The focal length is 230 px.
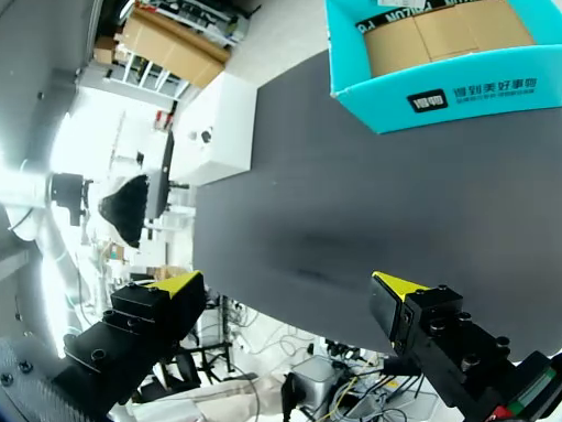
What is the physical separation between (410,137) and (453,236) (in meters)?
0.187

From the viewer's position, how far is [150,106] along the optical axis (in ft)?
14.238

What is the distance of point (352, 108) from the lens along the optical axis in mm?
322

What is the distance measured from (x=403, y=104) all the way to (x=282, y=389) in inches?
46.84

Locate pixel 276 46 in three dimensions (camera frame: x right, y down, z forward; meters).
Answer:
(-0.059, -1.733, 2.032)

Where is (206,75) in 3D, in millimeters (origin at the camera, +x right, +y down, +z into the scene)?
(-1194, -2088, 3064)

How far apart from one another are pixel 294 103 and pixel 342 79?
293 mm

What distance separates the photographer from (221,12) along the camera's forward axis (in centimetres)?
247.7

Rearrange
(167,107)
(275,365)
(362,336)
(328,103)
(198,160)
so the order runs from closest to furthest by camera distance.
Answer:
(362,336) < (328,103) < (198,160) < (275,365) < (167,107)

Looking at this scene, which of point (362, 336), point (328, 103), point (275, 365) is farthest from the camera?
point (275, 365)

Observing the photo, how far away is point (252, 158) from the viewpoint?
2.276ft

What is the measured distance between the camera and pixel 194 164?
3.072 ft

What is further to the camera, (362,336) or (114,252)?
(114,252)

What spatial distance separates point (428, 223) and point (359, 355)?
0.988 m

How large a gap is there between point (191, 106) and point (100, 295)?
169.8 centimetres

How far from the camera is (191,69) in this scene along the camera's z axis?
9.628 feet

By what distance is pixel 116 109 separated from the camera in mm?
3748

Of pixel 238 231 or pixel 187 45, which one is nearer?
pixel 238 231

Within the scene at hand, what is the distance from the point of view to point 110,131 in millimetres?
3705

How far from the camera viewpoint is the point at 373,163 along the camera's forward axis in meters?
0.405

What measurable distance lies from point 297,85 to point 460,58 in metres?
0.487

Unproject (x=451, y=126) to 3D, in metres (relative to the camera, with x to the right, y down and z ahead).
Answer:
(0.286, -0.136, 0.294)

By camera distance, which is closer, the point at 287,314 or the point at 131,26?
the point at 287,314
